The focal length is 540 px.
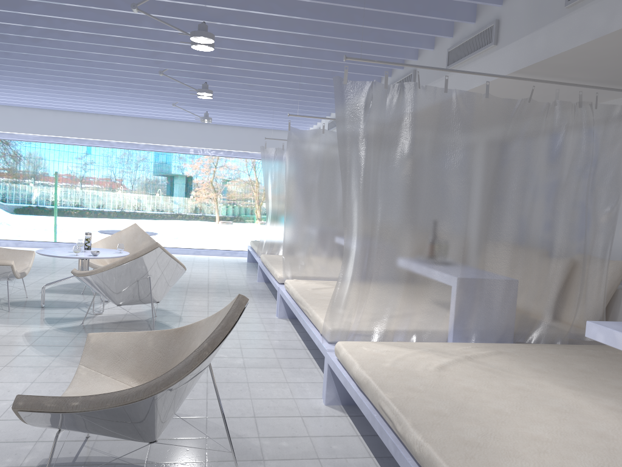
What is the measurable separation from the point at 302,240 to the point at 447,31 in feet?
7.56

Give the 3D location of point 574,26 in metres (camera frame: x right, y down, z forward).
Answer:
(1.31, -1.03, 2.68)

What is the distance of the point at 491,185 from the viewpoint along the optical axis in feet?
10.8

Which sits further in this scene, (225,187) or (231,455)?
(225,187)

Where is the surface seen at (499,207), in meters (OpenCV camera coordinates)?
(1.15, -0.16, 3.28)

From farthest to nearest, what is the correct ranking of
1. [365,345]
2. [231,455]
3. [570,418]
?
1. [365,345]
2. [231,455]
3. [570,418]

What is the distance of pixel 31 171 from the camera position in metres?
11.1

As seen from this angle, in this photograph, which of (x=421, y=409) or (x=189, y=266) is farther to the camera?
(x=189, y=266)

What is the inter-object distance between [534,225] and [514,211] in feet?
0.51

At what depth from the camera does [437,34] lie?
4.03m

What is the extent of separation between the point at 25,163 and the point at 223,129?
4.39 meters

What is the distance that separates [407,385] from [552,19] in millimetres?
2064

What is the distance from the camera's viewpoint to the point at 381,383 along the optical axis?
2301mm

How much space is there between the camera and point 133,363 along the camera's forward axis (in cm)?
247

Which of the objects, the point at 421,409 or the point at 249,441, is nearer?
the point at 421,409

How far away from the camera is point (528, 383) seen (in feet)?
7.94

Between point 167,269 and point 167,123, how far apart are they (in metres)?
6.02

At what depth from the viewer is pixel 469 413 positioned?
2032 mm

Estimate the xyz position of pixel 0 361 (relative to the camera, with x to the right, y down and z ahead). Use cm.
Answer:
(-200, 82, 347)

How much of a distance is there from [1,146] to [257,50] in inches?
331

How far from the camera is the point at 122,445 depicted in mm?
2442

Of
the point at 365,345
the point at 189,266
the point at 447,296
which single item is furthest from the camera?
the point at 189,266

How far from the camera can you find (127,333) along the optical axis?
8.46 feet
